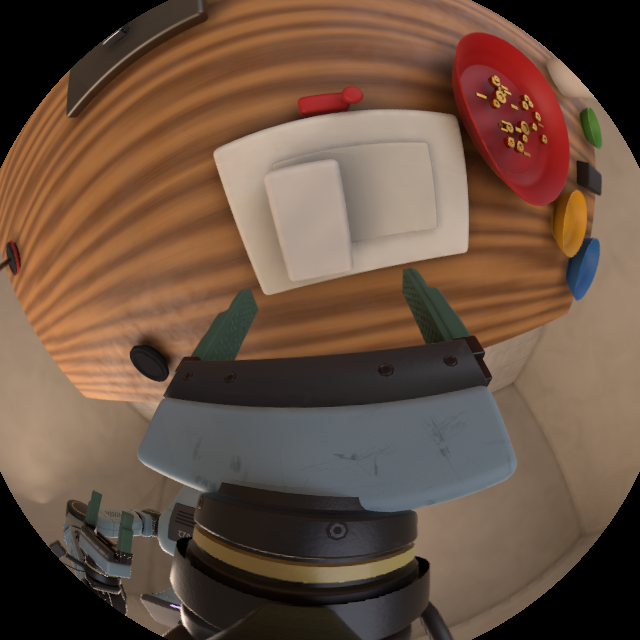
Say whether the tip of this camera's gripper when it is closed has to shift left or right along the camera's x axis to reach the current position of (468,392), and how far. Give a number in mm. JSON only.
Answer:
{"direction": "right", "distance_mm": 36}

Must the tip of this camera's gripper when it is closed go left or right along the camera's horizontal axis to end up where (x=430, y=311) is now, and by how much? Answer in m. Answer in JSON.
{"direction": "right", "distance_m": 0.050}

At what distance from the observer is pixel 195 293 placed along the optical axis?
0.866ft

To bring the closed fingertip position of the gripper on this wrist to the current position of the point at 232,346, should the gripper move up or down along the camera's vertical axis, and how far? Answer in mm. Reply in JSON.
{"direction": "down", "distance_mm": 38}

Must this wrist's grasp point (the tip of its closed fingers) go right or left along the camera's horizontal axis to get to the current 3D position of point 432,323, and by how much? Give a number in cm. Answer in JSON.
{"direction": "right", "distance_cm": 4.9}

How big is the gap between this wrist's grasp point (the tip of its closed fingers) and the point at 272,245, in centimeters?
9.6

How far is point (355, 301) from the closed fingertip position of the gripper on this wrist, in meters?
0.146

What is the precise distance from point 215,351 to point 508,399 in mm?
3375

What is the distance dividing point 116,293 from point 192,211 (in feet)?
0.715

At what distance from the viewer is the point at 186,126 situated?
0.136 m

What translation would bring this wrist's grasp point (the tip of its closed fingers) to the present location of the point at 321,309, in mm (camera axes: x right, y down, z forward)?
(-2, 7, 143)

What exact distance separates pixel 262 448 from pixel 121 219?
0.345m

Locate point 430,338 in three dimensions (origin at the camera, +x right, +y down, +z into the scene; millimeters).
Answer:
(54, 9, 95)

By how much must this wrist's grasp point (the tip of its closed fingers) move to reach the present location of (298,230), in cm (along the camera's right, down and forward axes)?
(-2.1, -5.0, 0.9)

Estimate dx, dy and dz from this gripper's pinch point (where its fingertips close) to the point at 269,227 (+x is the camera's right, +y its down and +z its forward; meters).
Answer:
(-0.055, -0.071, 0.046)

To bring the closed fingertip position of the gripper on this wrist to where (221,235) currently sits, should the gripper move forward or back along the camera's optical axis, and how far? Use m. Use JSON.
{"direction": "forward", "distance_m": 0.072}

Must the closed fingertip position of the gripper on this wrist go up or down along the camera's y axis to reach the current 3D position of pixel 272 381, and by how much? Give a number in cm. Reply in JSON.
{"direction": "down", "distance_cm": 4.1}

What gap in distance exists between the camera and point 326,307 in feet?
0.959

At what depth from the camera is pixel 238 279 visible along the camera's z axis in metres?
0.259

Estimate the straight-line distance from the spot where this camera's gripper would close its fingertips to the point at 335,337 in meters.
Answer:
0.181
